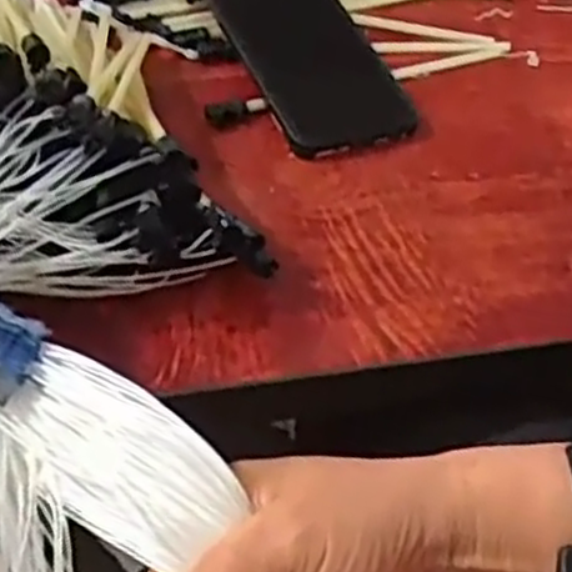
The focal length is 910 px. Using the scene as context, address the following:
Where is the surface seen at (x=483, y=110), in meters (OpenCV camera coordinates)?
(0.118, -0.105, 0.536)

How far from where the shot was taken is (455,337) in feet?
1.345

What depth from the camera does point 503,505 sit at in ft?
1.064

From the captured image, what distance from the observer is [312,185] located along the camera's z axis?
48.5 centimetres

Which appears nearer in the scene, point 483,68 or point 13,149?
point 13,149

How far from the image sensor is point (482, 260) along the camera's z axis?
445 millimetres

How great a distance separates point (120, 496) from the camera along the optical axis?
0.321 metres

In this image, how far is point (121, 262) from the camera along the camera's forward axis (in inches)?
15.56

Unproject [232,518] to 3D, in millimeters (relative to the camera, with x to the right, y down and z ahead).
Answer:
(-18, 82, 322)

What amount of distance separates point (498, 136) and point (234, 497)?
0.289m

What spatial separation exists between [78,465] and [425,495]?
0.405 ft

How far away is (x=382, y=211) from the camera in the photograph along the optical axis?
46.9 centimetres

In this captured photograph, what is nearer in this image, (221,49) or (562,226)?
(562,226)

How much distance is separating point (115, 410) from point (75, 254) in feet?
0.284

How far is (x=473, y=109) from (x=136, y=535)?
331 millimetres

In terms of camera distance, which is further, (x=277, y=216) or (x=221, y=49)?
(x=221, y=49)

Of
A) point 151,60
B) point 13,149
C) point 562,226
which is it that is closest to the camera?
point 13,149

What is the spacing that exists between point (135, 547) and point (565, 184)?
30.4 centimetres

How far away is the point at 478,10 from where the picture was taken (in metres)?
0.623

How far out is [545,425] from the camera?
41.9 centimetres

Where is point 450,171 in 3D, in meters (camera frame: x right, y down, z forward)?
(0.089, -0.062, 0.491)

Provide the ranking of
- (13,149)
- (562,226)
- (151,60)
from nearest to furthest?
(13,149) < (562,226) < (151,60)
